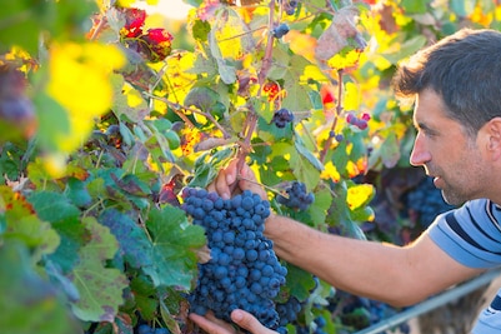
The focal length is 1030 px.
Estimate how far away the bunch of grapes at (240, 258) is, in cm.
225.4
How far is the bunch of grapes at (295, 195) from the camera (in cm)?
257.0
